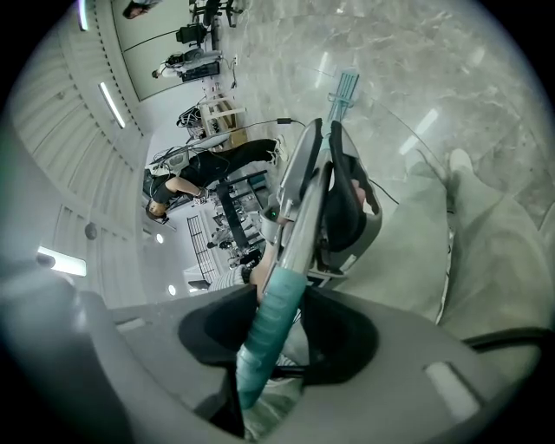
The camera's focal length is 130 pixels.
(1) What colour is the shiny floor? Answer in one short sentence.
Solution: The floor is grey.
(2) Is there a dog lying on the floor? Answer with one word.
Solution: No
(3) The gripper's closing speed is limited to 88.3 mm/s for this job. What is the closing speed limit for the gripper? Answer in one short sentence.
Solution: The closing speed limit is 88.3 mm/s.
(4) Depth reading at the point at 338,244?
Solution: 10.9 centimetres.
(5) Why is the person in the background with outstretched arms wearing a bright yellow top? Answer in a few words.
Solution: The top is black, not yellow.
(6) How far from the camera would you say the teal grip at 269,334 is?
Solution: 8.2 centimetres.
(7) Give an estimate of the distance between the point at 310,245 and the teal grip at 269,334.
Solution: 7.6 centimetres.
